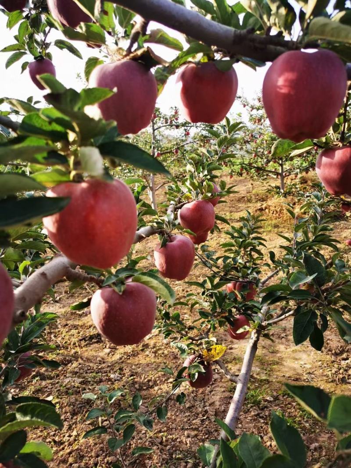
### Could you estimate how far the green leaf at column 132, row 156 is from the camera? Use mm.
414

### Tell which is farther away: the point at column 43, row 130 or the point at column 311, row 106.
point at column 311, row 106

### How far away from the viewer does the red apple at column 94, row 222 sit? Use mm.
430

